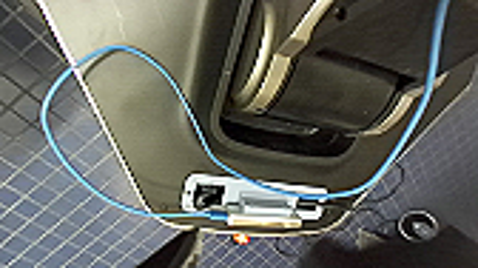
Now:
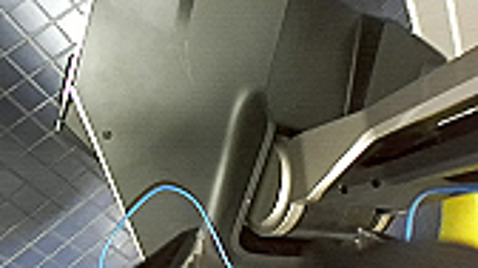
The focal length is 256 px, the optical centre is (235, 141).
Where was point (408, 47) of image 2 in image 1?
out of view
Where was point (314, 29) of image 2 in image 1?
out of view
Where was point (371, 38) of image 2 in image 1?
out of view
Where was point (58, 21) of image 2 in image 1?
out of view
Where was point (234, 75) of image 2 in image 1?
out of view
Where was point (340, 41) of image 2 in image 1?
out of view
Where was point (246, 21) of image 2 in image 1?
out of view
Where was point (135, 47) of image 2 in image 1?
out of view
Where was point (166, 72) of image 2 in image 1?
out of view
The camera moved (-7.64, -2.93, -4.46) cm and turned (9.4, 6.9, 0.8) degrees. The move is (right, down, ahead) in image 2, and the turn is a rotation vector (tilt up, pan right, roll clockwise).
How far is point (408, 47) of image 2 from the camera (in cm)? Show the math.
Match in image 1: out of view, so can't triangulate
Depth ≈ 45.3 cm
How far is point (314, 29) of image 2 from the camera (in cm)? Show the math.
Match in image 1: out of view, so can't triangulate
Depth ≈ 42.1 cm
